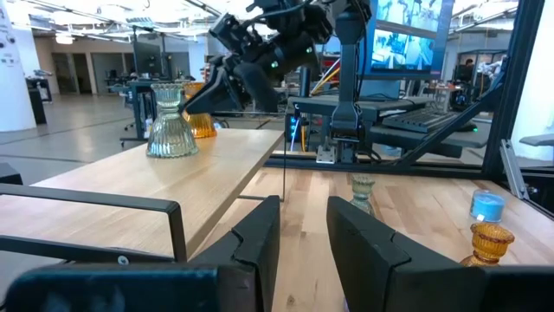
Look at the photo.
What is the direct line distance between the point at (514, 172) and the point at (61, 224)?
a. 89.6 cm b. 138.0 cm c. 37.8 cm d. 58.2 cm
a.

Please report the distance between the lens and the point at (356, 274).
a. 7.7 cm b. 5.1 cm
a.

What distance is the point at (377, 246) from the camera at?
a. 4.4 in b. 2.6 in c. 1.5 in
b.

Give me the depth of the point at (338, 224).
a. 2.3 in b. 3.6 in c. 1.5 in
b.

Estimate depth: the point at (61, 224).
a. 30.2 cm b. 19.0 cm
b.

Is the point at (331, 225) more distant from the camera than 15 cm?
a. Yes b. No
b.

